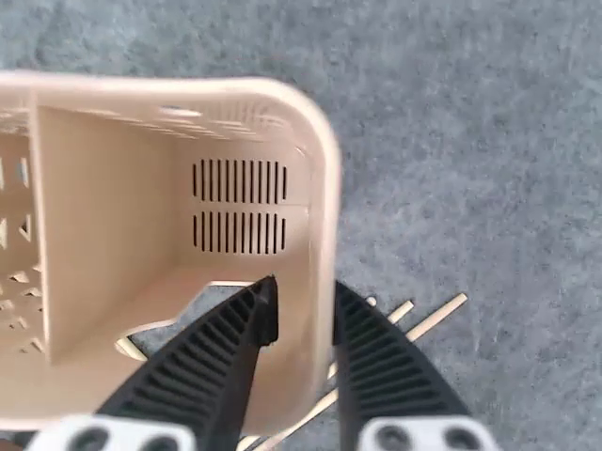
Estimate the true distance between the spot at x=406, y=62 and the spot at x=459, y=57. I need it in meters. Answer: 0.028 meters
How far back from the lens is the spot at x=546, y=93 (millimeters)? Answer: 231 millimeters
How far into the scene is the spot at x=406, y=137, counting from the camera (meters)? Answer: 0.239 meters
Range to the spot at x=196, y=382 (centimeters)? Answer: 8.9 centimeters
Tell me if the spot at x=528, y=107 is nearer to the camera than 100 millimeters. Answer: No
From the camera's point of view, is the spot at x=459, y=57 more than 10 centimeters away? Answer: Yes
